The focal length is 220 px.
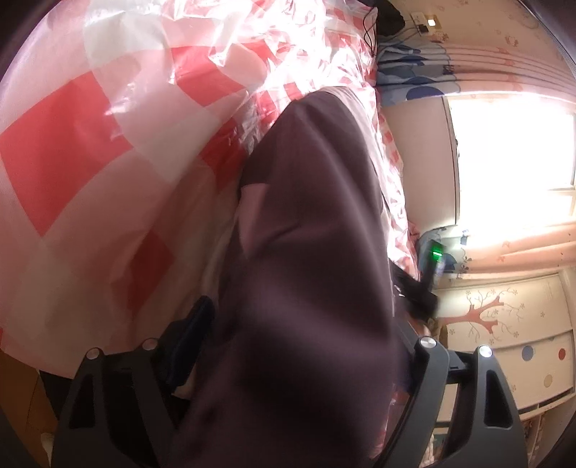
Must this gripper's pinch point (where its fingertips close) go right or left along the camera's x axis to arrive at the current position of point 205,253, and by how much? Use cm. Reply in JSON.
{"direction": "left", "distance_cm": 5.1}

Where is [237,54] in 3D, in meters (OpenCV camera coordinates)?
(-0.047, -0.173, 0.147)

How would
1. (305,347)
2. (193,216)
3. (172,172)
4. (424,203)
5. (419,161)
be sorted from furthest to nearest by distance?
1. (424,203)
2. (419,161)
3. (193,216)
4. (172,172)
5. (305,347)

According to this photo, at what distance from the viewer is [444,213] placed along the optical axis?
4.068 feet

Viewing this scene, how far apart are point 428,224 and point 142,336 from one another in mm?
1658

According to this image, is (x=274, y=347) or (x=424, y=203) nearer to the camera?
(x=274, y=347)

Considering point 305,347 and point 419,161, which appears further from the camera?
point 419,161

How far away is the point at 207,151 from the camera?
0.134 metres

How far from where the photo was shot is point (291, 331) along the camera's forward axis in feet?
0.225

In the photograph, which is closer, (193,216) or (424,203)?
(193,216)

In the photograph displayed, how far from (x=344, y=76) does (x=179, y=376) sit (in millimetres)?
695

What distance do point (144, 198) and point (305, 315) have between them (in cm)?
8.3

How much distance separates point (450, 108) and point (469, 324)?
166.8 centimetres

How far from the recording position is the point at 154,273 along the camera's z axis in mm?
96

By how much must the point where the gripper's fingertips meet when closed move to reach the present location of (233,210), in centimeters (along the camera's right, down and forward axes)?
(-3.9, -5.7, 2.5)

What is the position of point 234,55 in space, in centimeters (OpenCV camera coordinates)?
(-4.9, -16.6, 14.3)

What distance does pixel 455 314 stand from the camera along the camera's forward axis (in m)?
1.469

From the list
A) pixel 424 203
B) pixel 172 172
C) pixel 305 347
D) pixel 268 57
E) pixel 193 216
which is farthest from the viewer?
pixel 424 203

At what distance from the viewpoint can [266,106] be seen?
206 mm

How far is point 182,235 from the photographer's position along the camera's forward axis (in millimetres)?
115

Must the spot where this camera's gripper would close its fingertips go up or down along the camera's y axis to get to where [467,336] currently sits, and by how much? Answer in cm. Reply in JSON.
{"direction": "down", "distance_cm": 75.9}

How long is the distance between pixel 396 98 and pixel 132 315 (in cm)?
118.6

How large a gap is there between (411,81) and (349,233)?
1.126m

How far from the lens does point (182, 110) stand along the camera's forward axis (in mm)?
98

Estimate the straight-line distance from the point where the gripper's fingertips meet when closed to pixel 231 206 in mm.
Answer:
76

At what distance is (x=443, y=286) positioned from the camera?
1.662m

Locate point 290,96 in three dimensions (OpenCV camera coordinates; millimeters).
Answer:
(2, -200, 262)
